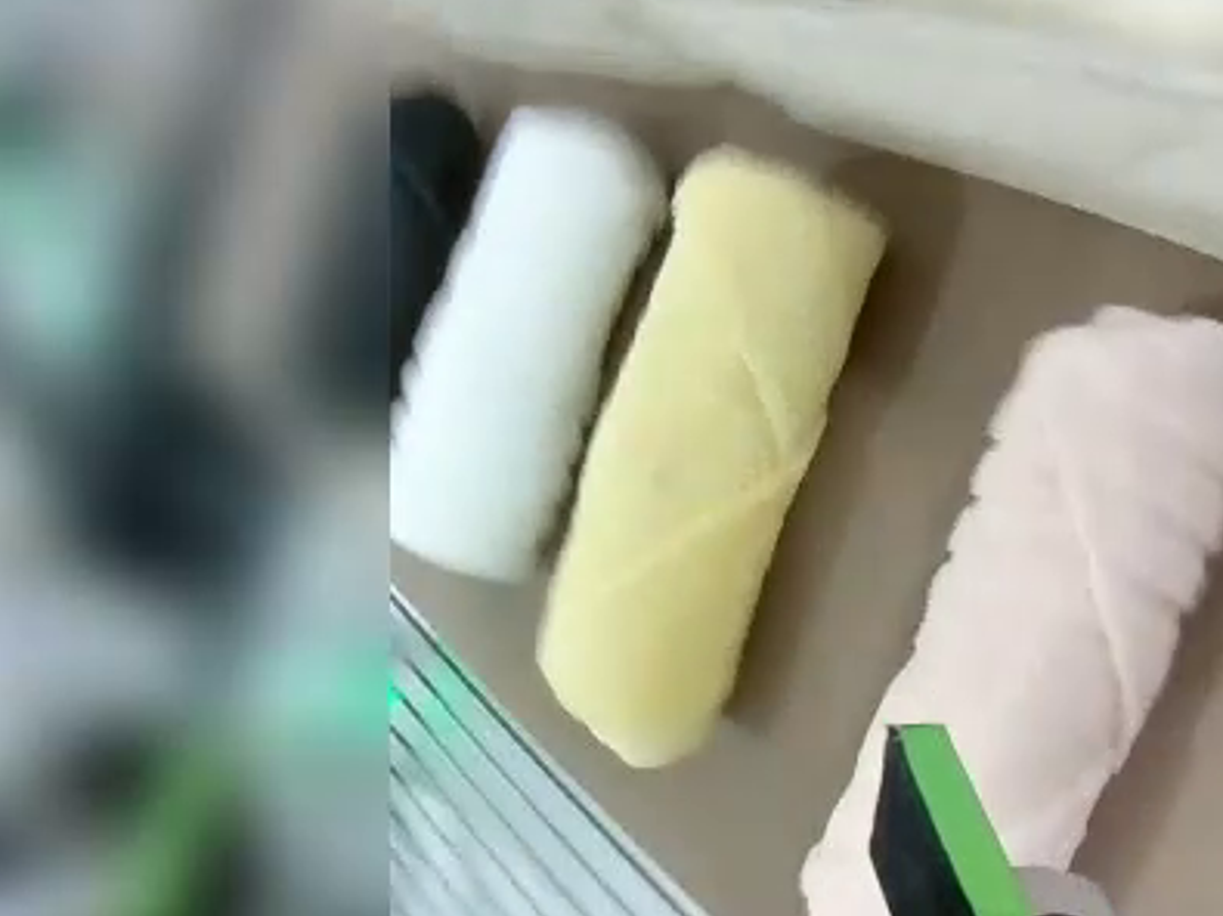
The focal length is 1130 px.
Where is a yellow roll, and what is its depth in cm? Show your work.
Pixel: (713, 419)
Edges: (601, 737), (795, 179)
Size in pixels = √((795 - 601)² + (737 - 179)²) = 591 px
True size ≈ 21.9 cm
Distance from the camera = focal length · true size / size in pixels = 1130 · 21.9 / 591 = 41.9 cm
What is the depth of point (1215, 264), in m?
0.319
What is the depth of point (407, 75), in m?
0.729
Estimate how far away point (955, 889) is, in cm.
11.0
